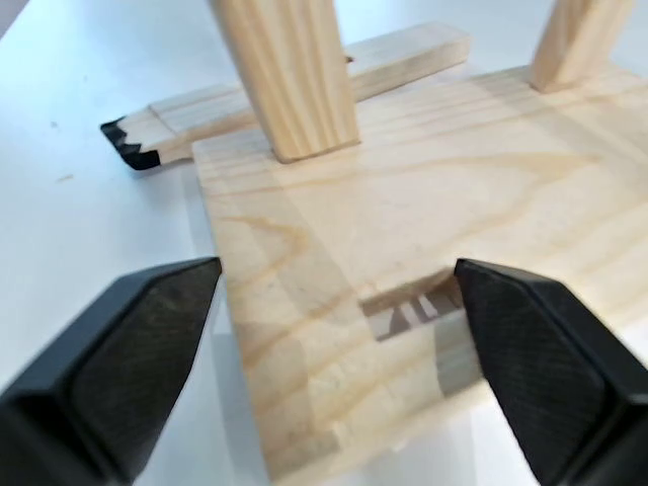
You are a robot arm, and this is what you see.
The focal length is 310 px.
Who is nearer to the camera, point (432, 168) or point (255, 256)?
Point (255, 256).

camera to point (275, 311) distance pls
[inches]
About 3.6 inches.

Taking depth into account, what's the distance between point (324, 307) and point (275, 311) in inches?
About 0.6 inches.

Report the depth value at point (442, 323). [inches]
About 3.6 inches.

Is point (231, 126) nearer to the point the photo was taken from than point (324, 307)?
No.

